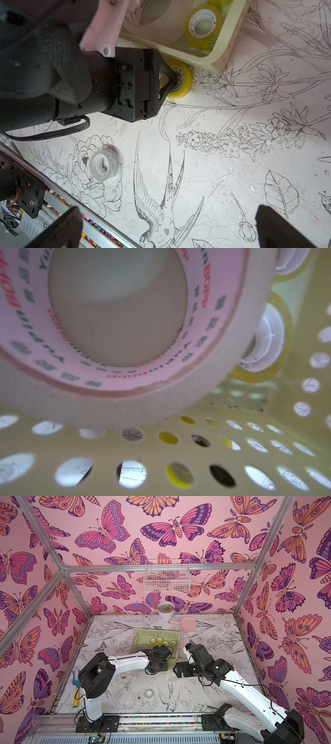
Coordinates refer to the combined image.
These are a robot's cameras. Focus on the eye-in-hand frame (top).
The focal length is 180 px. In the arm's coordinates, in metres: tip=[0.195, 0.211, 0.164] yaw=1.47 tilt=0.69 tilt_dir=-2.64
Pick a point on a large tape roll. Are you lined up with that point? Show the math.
Large tape roll: pixel (179, 11)
Spot straight below the gripper: (222, 166)
Gap right in the image ≈ -0.042 m
Gap up in the image ≈ 0.185 m
Image right, in the arm's axes = (cos(yaw), sin(yaw)) = (cos(1.47), sin(1.47)) = (0.101, 0.995)
Image up, in the arm's axes = (-sin(yaw), cos(yaw)) = (-0.995, 0.101)
Move = gap right * image right + gap up * image up = -0.042 * (0.101, 0.995) + 0.185 * (-0.995, 0.101) = (-0.188, -0.023) m
Goal = tip + move = (0.195, 0.211) + (-0.188, -0.023) = (0.007, 0.188) m
Distance to move = sqrt((-0.188)^2 + (-0.023)^2) = 0.189 m
Lined up (within 0.02 m)? 0.189 >= 0.02, so no
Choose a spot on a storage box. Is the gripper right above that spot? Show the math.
Storage box: pixel (238, 17)
Spot straight below the gripper: (222, 166)
Gap right in the image ≈ 0.031 m
Gap up in the image ≈ 0.134 m
Image right, in the arm's axes = (cos(yaw), sin(yaw)) = (cos(1.47), sin(1.47)) = (0.101, 0.995)
Image up, in the arm's axes = (-sin(yaw), cos(yaw)) = (-0.995, 0.101)
Move = gap right * image right + gap up * image up = 0.031 * (0.101, 0.995) + 0.134 * (-0.995, 0.101) = (-0.130, 0.044) m
Goal = tip + move = (0.195, 0.211) + (-0.130, 0.044) = (0.065, 0.255) m
Distance to move = sqrt((-0.130)^2 + 0.044^2) = 0.137 m
Lined up (within 0.02 m)? 0.137 >= 0.02, so no
